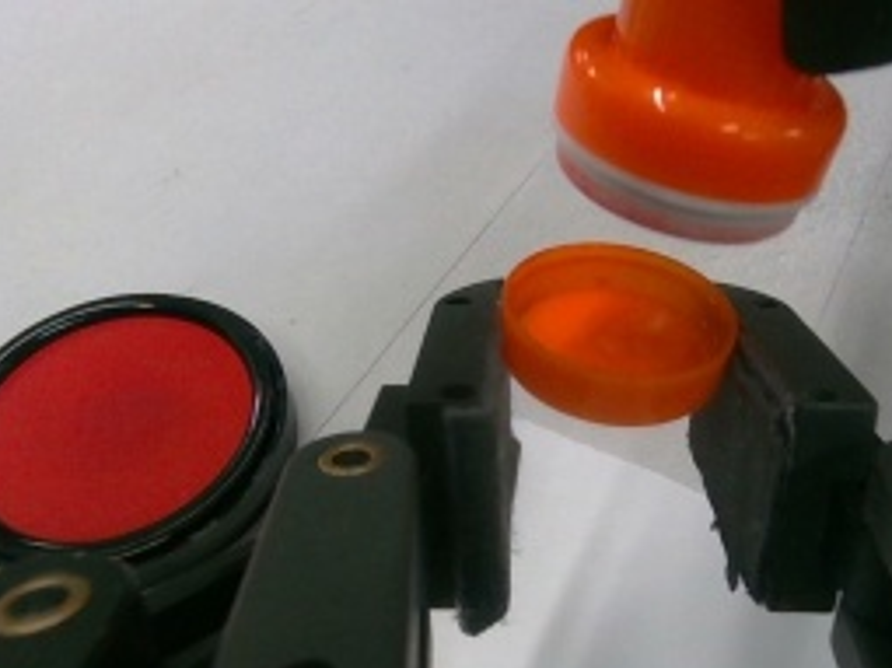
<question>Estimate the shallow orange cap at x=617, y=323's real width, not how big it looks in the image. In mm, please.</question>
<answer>approximately 25 mm</answer>
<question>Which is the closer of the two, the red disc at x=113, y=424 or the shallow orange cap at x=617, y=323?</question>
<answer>the shallow orange cap</answer>
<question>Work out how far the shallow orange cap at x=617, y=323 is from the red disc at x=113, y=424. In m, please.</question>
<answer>approximately 0.122 m</answer>
